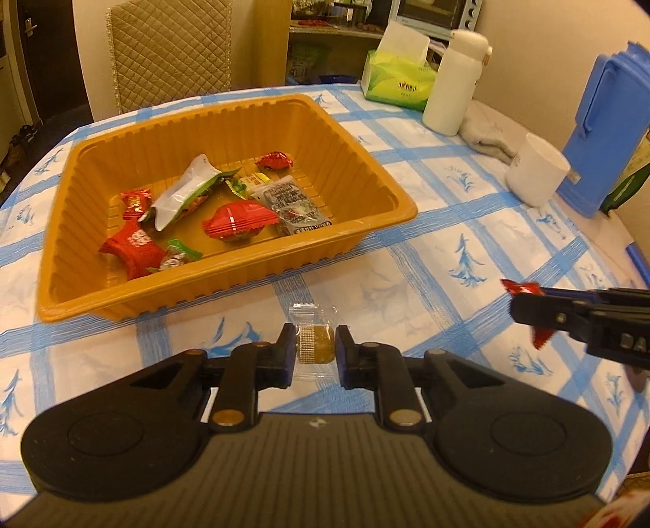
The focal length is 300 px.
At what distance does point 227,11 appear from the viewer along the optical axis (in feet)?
2.41

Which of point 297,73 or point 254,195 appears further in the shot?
point 297,73

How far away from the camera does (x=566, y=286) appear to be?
279 millimetres

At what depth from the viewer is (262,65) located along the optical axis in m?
0.97

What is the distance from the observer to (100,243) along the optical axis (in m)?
0.23

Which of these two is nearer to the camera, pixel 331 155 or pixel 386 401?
pixel 386 401

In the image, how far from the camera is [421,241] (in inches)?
11.31

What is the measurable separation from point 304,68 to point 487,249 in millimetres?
1203

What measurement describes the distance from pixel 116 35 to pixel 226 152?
85.8 centimetres

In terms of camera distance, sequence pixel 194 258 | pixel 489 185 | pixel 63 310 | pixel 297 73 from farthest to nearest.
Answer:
pixel 297 73, pixel 489 185, pixel 194 258, pixel 63 310

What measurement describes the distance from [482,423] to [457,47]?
19.27 inches

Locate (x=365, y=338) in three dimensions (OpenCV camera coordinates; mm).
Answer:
(35, 60, 219)

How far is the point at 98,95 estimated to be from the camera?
87.9 centimetres

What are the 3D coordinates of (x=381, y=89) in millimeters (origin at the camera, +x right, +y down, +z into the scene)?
(113, -297, 472)

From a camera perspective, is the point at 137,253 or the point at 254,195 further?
the point at 254,195

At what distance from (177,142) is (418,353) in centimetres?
30.5

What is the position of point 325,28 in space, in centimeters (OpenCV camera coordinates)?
(2.3, -71.9, 75.2)

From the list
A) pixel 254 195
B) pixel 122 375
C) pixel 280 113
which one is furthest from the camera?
pixel 280 113

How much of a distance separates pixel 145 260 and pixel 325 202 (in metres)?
0.18

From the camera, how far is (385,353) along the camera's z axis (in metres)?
0.09

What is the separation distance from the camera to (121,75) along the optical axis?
2.352 ft

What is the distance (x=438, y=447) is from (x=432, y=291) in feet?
0.72

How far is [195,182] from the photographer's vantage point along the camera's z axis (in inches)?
10.35
